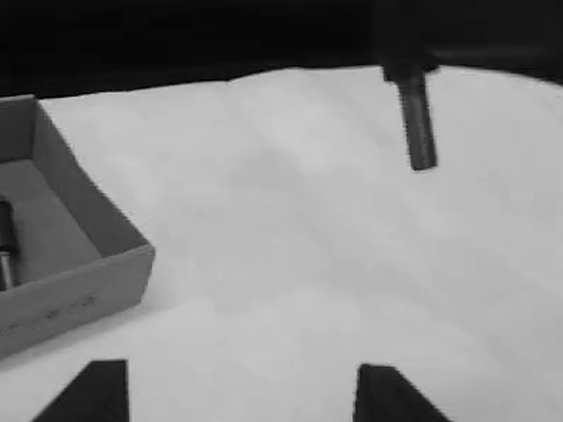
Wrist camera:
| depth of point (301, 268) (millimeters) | 397 |
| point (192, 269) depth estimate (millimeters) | 368 |
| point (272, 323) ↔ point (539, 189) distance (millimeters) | 299 |
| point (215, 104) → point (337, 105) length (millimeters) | 111 |
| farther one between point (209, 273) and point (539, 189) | point (539, 189) |
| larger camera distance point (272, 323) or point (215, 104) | point (215, 104) |
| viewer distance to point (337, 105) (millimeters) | 571 |
